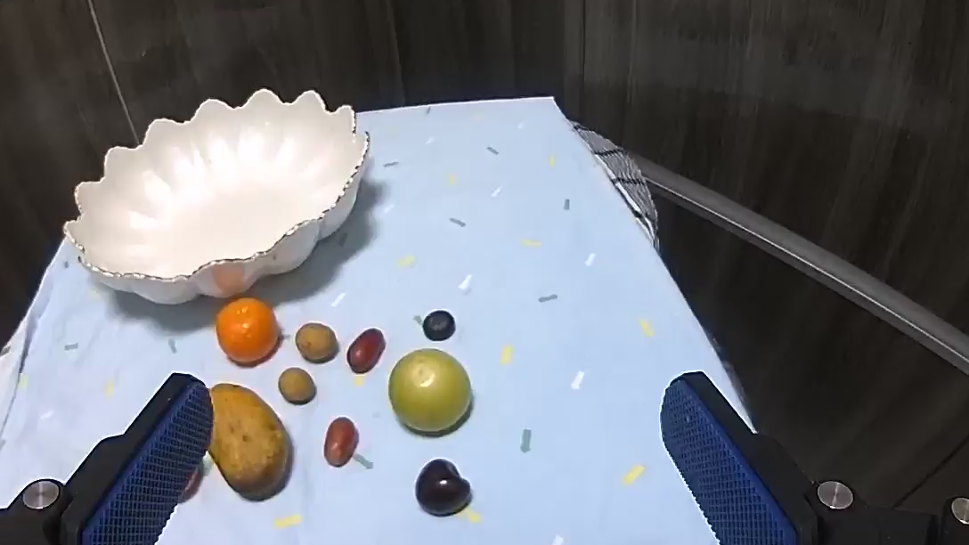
Operator: The green apple: how wide (mm)?
Robot: 46 millimetres
Operator: If I'm looking through this camera, how far away is the white scalloped bowl (mm)?
Robot: 524 millimetres
